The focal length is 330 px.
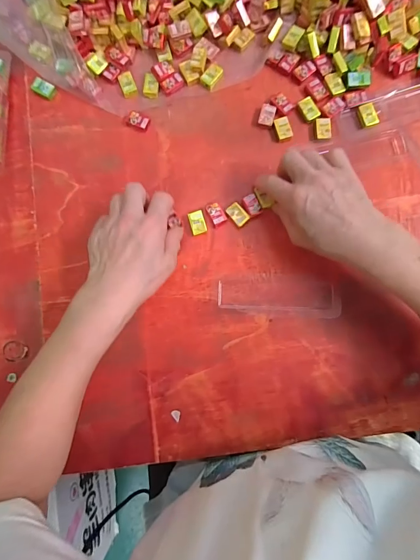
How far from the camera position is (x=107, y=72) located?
39.5 centimetres

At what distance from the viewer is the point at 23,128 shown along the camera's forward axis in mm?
396

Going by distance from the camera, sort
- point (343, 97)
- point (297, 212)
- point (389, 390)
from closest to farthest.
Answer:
point (297, 212) → point (389, 390) → point (343, 97)

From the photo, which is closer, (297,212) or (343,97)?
(297,212)

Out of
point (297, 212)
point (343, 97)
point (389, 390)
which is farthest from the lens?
point (343, 97)

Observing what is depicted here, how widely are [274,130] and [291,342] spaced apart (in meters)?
0.244

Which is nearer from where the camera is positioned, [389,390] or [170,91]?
[389,390]

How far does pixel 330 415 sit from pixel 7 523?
0.298 meters

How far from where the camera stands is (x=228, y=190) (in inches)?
15.01

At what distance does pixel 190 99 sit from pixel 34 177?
20.8 centimetres

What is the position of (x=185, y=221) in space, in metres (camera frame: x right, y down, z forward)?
(-0.028, -0.066, 0.370)

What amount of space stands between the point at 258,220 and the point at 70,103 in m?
0.267

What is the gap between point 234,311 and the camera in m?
0.364

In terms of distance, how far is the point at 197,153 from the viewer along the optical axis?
38.9 centimetres

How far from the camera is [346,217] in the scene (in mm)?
297

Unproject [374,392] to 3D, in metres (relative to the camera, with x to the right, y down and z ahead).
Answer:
(0.175, 0.120, 0.351)

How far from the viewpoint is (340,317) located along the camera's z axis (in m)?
0.357

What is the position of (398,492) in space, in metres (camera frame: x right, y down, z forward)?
(0.142, 0.161, 0.248)

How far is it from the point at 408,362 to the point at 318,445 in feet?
0.449

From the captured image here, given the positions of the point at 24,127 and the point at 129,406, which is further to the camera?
the point at 24,127

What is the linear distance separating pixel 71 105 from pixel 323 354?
0.415 m

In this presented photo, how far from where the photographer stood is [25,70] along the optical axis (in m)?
0.403

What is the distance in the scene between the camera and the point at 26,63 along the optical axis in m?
0.402
